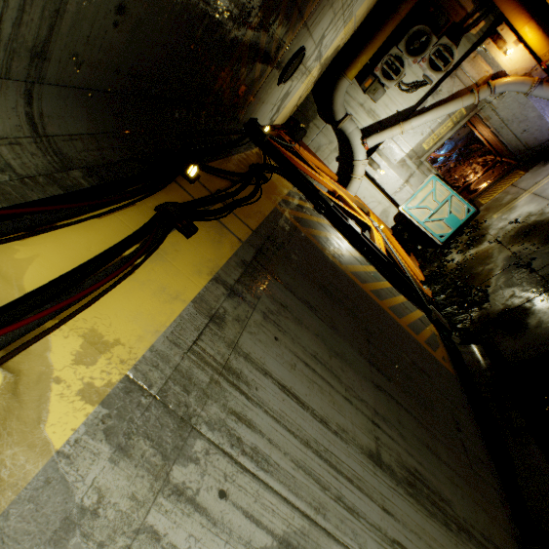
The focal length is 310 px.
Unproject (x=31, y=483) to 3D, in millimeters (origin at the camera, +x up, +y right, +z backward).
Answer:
(-804, -934, -1128)

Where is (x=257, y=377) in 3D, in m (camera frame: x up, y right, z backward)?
(-0.78, -0.13, -2.32)

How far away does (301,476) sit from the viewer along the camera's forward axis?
6.59ft

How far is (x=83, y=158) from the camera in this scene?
2.57 meters

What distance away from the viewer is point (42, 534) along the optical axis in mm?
1060

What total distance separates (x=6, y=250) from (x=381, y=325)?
457cm

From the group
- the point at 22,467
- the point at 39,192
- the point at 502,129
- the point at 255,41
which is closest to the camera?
the point at 22,467

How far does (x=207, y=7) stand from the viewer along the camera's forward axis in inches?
123

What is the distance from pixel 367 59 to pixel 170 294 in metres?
11.2

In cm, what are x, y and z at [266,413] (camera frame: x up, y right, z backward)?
(-98, -6, -215)

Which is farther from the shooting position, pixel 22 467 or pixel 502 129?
pixel 502 129

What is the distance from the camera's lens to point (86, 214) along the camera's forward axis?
219 centimetres

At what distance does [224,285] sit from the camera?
2794 mm

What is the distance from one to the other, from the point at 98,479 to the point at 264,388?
1.23 metres

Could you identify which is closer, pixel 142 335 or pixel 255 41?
pixel 142 335

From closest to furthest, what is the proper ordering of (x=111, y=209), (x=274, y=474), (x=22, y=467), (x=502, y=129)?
(x=22, y=467) → (x=274, y=474) → (x=111, y=209) → (x=502, y=129)

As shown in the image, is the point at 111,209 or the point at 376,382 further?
the point at 376,382

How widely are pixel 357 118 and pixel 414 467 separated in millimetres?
11354

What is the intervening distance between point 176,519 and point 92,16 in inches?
122

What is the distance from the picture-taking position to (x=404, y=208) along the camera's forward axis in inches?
451

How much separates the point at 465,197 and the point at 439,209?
2.28 m

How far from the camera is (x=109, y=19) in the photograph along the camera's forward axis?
2.27m

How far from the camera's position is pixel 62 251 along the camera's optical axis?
1885 millimetres
